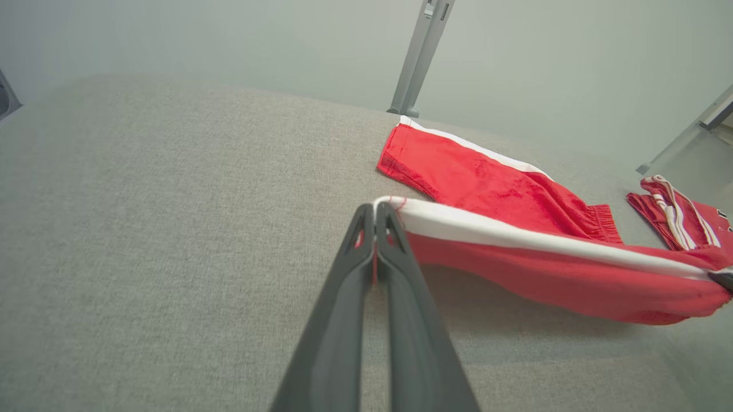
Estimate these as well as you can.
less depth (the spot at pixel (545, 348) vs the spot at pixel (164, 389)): The spot at pixel (164, 389).
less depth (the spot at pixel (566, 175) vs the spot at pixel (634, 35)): The spot at pixel (566, 175).
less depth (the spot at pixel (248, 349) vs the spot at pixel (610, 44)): The spot at pixel (248, 349).
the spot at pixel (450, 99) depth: 68.4 centimetres.
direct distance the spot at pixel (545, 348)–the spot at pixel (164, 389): 26.9 centimetres.
